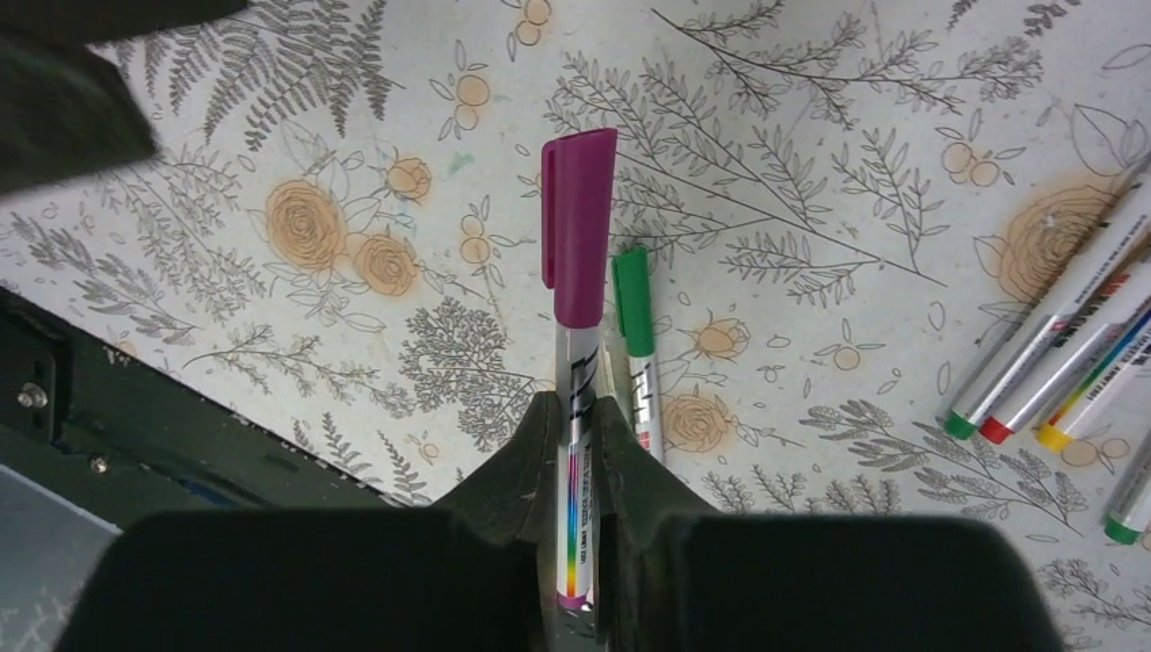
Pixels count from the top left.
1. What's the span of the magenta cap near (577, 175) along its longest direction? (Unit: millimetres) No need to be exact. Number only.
39
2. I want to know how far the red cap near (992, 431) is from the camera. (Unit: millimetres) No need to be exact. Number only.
208
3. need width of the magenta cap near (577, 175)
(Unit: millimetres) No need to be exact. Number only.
13
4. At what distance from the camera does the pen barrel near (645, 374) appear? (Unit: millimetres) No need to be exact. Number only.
231
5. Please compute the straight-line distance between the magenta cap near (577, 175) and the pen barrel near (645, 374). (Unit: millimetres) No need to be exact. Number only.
131
